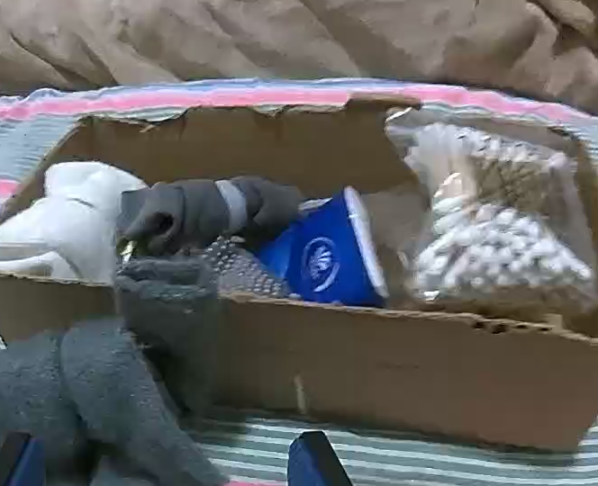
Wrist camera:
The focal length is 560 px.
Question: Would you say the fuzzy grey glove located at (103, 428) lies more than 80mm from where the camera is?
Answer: Yes.

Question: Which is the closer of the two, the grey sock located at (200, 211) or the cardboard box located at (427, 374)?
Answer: The cardboard box.

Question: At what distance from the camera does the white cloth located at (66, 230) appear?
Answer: Approx. 211mm.

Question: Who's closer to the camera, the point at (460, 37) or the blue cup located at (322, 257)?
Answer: The blue cup located at (322, 257).

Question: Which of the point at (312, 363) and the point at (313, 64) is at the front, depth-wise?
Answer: The point at (312, 363).

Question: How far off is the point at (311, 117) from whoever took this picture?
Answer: Approx. 258mm.

